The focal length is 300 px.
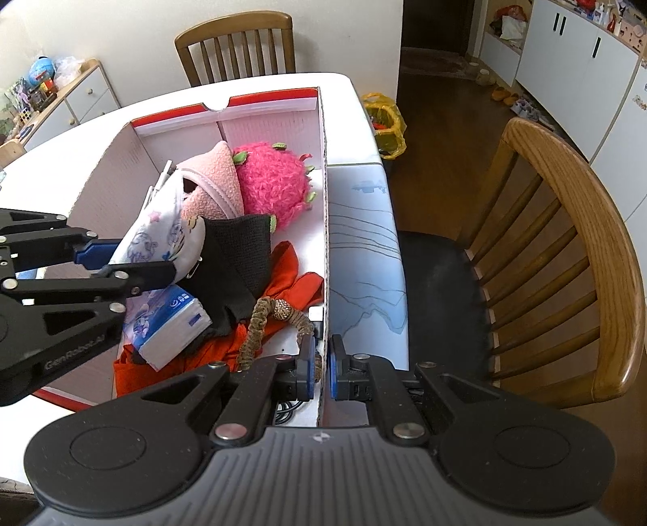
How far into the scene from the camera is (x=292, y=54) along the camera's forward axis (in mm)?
882

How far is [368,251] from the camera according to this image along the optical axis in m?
0.280

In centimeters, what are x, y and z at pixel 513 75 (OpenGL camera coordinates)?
(149.3, 153.1, -164.5)

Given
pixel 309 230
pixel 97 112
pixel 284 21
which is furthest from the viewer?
pixel 97 112

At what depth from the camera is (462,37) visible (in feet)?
6.456

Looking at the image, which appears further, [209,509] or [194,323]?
[194,323]

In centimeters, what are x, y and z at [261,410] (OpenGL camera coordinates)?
(-1.4, -3.2, -6.4)

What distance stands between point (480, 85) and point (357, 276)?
253.5 centimetres

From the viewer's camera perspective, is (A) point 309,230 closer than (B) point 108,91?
Yes

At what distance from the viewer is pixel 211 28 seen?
77.8cm

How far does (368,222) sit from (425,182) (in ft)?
3.796

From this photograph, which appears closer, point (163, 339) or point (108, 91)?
point (163, 339)

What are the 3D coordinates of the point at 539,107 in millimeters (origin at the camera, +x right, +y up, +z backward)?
(1610, 1222, -1568)

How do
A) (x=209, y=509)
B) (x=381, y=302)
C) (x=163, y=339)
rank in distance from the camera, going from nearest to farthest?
1. (x=209, y=509)
2. (x=163, y=339)
3. (x=381, y=302)

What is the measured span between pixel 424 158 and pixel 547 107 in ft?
3.826

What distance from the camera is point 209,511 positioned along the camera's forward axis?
33mm

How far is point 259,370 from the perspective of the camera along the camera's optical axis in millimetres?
88

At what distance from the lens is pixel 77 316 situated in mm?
90

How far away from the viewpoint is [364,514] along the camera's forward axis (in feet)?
0.117

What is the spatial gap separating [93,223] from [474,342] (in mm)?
639

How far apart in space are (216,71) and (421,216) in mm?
1054

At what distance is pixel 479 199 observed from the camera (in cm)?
55.5

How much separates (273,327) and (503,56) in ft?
9.062
